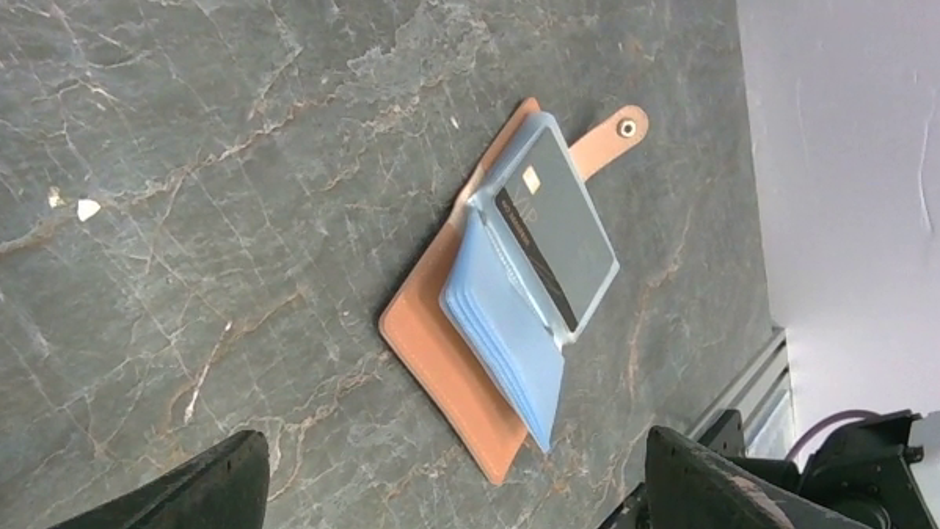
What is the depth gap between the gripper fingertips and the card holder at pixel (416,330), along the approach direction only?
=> 9.2 centimeters
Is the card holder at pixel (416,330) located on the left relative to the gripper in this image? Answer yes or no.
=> yes
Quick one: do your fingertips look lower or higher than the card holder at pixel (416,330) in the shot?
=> lower
